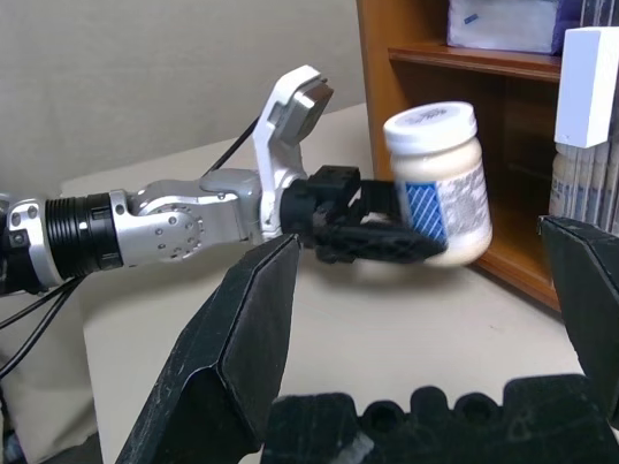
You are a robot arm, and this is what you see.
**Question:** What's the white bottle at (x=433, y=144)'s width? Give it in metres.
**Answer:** I'd estimate 0.052 metres.

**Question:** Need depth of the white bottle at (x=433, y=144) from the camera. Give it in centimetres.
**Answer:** It's about 25.4 centimetres away.

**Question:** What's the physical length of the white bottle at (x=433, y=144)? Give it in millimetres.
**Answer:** 103 millimetres.

